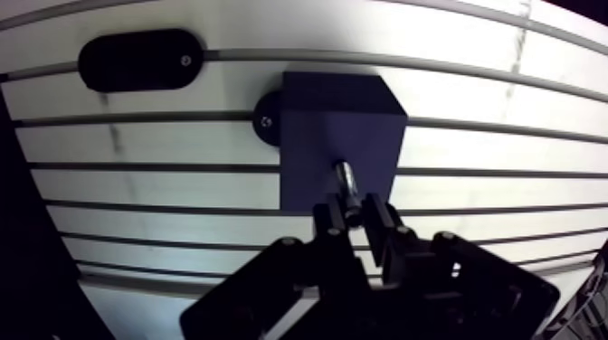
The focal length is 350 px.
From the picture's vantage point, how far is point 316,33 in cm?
23.1

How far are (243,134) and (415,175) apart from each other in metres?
0.159

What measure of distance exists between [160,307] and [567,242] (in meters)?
0.577

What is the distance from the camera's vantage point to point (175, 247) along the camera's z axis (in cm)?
35.8

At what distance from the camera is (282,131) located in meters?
0.198

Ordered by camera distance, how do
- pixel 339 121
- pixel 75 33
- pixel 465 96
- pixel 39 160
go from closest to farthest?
pixel 339 121
pixel 75 33
pixel 465 96
pixel 39 160

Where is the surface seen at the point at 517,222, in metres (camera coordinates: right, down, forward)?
(0.269, 0.059, 0.346)

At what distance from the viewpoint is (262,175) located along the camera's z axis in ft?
0.995

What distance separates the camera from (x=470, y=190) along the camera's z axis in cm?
31.6

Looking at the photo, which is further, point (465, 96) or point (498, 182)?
point (498, 182)

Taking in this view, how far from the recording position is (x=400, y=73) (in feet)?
0.814

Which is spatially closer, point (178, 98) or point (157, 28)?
point (157, 28)

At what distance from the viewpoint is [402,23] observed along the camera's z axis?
0.226m

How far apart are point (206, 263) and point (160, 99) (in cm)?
19.5

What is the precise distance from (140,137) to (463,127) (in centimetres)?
28.3

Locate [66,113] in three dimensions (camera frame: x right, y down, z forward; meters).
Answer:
(-0.201, -0.054, 0.261)

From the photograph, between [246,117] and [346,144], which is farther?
[246,117]

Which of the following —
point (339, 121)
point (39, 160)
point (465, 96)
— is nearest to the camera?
point (339, 121)

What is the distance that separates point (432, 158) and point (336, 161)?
13.1 cm

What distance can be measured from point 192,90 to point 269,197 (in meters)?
0.120

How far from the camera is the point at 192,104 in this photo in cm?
26.2

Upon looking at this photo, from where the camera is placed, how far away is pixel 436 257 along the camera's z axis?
109 mm

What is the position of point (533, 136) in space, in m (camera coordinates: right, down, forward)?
(0.238, -0.036, 0.279)
